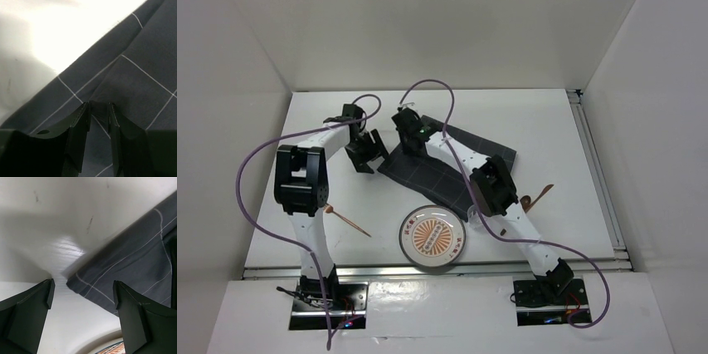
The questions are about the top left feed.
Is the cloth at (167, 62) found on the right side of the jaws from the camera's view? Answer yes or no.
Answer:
Yes
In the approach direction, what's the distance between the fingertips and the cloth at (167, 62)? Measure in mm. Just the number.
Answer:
32
